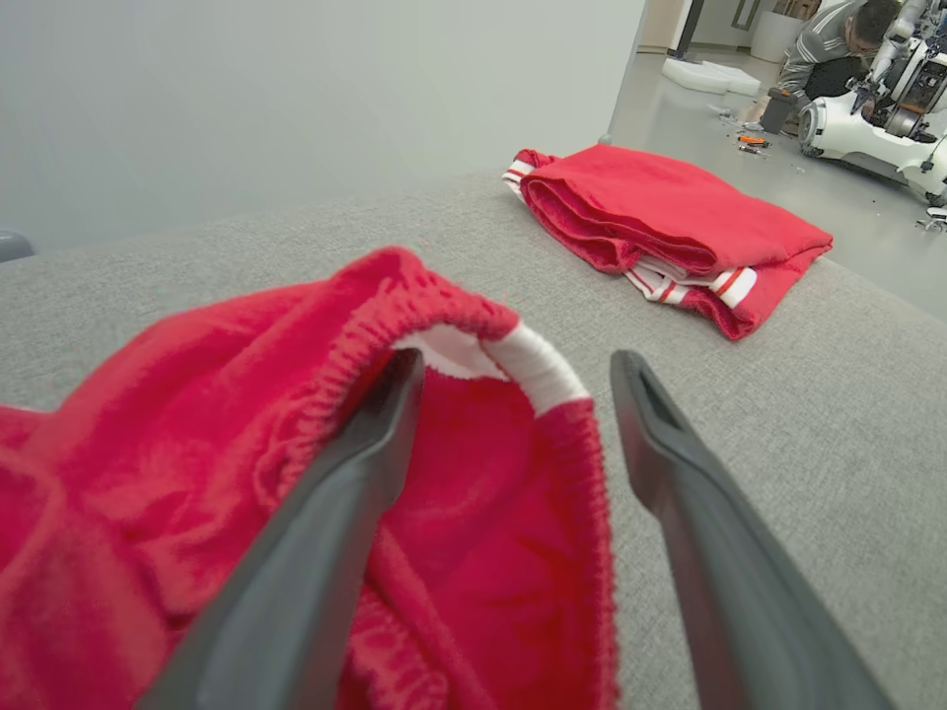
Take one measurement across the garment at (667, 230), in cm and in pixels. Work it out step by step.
True size: about 21.1 cm
Edges: (516, 156), (787, 289)
Apparent size = sqrt((787 - 516)^2 + (289 - 156)^2) = 302 px
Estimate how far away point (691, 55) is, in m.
3.47
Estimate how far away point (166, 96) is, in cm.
46.7
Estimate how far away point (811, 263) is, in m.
0.38
